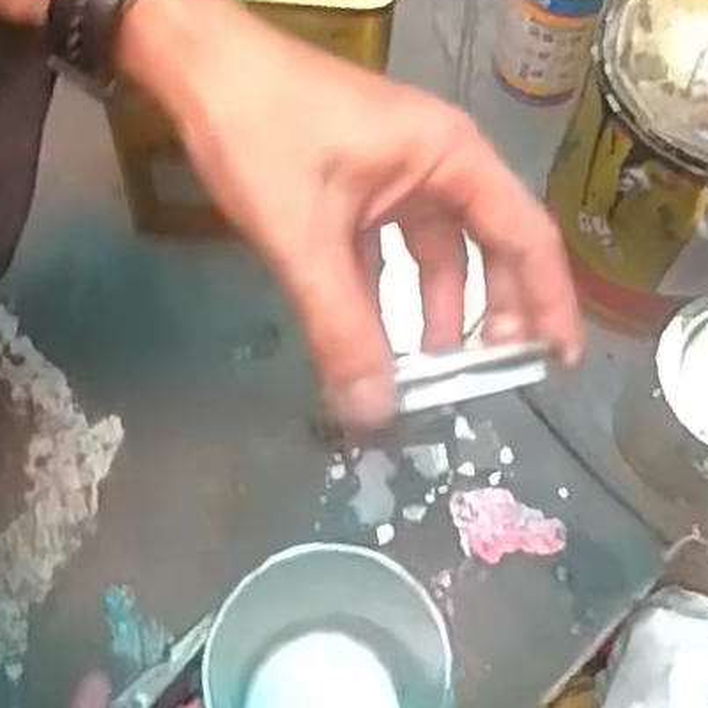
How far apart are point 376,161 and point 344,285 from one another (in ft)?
0.128

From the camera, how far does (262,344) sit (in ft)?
2.275

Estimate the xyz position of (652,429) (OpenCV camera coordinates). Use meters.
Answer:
(0.199, 0.049, 0.672)

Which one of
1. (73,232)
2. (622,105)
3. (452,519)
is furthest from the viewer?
(73,232)

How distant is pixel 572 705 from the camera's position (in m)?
0.563

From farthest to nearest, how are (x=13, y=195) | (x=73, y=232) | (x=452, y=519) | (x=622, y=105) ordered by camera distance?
(x=73, y=232) > (x=452, y=519) > (x=622, y=105) > (x=13, y=195)

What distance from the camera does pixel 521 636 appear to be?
627mm

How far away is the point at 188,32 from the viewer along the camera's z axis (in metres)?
0.301

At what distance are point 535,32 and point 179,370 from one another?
1.143ft

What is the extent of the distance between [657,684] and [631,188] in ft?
0.858

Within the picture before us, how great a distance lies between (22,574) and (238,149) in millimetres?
422

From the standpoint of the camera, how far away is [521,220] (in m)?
0.315

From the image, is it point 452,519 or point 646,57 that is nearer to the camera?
point 646,57

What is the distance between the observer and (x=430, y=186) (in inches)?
12.21

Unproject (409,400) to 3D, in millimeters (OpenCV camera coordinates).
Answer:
(17, 14, 306)

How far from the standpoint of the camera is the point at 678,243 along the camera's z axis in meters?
0.580

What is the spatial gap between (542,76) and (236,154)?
0.504 m

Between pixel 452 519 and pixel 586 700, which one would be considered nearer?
pixel 586 700

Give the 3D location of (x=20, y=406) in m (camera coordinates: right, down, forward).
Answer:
(-0.216, 0.032, 0.674)

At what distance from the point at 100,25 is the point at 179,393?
0.414 m

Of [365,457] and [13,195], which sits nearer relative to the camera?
[13,195]

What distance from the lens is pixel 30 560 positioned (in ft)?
2.096

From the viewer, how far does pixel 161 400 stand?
0.695 metres
